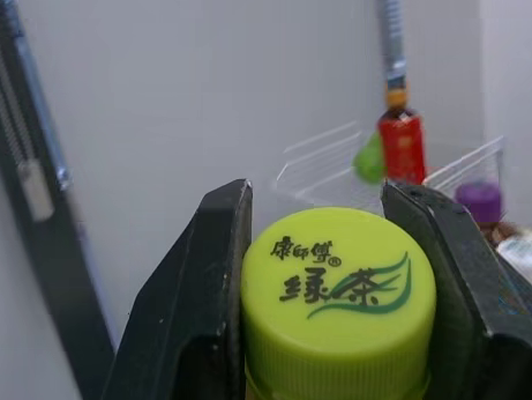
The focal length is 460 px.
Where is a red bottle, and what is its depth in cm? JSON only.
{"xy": [401, 125], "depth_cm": 52.7}
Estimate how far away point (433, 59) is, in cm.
89.5
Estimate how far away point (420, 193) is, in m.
0.087
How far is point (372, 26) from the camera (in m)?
0.921
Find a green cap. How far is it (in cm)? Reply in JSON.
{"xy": [339, 286], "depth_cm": 6.7}
